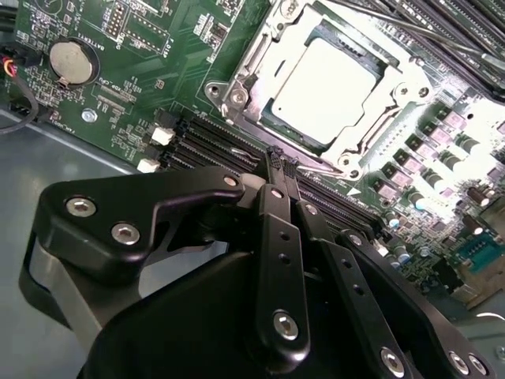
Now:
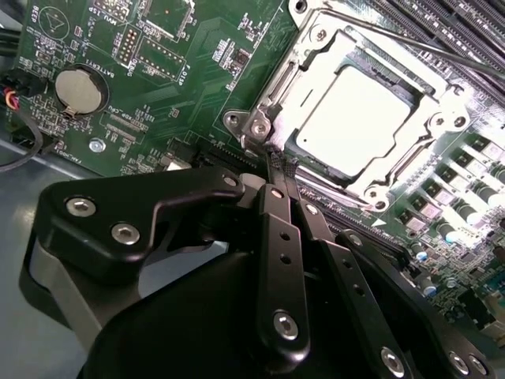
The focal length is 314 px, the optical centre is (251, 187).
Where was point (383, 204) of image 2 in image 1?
[356, 173]
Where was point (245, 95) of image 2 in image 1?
[224, 67]
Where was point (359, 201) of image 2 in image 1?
[334, 170]
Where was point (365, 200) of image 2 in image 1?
[339, 169]
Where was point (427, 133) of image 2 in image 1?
[394, 103]
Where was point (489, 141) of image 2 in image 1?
[451, 110]
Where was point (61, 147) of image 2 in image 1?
[56, 117]
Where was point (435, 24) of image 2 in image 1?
[397, 0]
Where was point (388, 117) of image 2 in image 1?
[356, 86]
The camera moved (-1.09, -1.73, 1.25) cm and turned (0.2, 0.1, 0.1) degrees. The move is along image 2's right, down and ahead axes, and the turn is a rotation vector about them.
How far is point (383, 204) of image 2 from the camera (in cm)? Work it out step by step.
In image 1: (356, 173)
Lens distortion: small
Corrected for the turn = (356, 173) rotated by (-0.2, -0.1, -0.1) degrees = (355, 174)
Shift in y = 174 − 204 = -30 px
Pixels from centre = 174 − 187 = -13 px
Depth = (focal length × move down − pixels from centre × move ahead) ÷ shift = (314 × (-1.73) − (-13) × 1.25) ÷ (-30) = (-543.22 − (-16.25)) ÷ (-30) = -526.97 ÷ (-30) = 17.6 cm
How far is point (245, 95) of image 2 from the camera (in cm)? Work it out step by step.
In image 1: (224, 67)
Lens distortion: small
Corrected for the turn = (224, 67) rotated by (-0.2, -0.1, -0.1) degrees = (223, 68)
Shift in y = 68 − 95 = -27 px
Pixels from centre = 68 − 187 = -119 px
Depth = (focal length × move down − pixels from centre × move ahead) ÷ shift = (314 × (-1.73) − (-119) × 1.25) ÷ (-27) = (-543.22 − (-148.75)) ÷ (-27) = -394.47 ÷ (-27) = 14.6 cm
